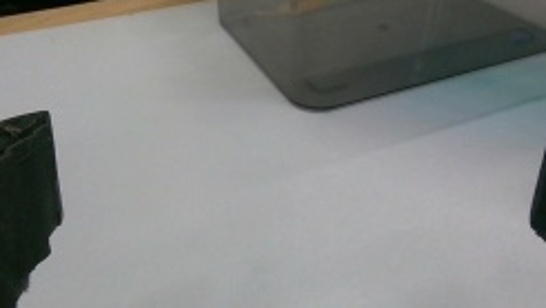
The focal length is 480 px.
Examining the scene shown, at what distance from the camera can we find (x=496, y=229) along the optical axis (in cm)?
21.8

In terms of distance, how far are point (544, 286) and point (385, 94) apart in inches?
5.58

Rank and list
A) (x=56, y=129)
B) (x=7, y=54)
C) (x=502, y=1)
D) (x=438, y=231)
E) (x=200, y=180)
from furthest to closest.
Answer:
(x=7, y=54) → (x=502, y=1) → (x=56, y=129) → (x=200, y=180) → (x=438, y=231)

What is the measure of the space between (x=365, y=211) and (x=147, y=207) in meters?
0.10

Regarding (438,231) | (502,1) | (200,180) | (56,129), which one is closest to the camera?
(438,231)

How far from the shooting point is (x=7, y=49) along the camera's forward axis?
0.35 metres

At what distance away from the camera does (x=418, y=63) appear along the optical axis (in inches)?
11.59

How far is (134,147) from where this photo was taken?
0.26 m

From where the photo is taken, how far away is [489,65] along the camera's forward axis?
1.065 feet

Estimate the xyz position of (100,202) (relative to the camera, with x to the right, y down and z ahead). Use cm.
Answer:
(-8.2, 2.3, 22.6)

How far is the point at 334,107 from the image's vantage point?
0.952ft

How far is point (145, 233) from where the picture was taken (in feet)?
0.70

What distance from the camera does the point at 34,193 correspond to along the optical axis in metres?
0.08

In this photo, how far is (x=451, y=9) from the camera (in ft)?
0.92

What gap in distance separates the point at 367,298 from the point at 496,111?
0.16m

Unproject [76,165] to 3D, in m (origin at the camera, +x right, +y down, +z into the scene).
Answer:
(-0.103, 0.006, 0.248)

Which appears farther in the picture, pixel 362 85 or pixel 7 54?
pixel 7 54

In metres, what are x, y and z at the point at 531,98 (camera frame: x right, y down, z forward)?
(0.158, -0.034, 0.300)

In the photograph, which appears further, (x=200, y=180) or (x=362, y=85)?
(x=362, y=85)

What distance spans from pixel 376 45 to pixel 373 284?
0.14 meters

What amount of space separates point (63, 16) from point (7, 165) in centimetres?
41.9

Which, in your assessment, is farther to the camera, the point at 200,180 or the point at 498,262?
the point at 200,180

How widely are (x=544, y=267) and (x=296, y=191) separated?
107 mm
